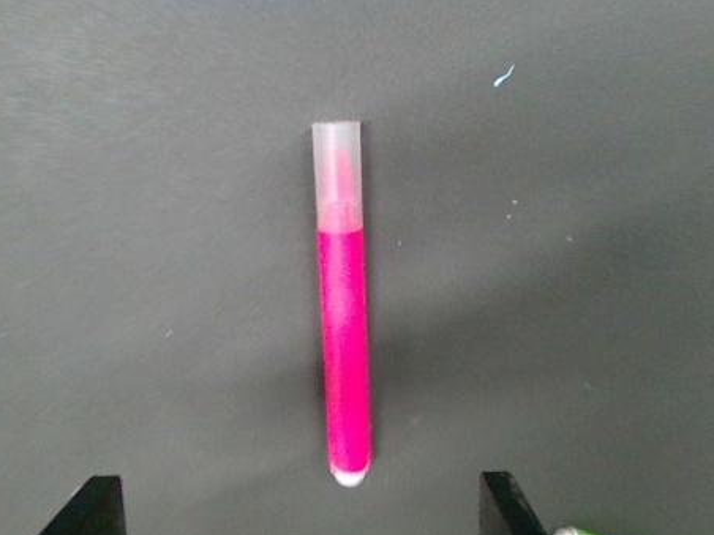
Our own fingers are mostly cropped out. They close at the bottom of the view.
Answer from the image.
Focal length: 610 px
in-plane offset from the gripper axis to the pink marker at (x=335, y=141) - 0.3 inches to the right, 4.2 inches up
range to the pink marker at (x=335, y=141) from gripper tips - 4.6 inches
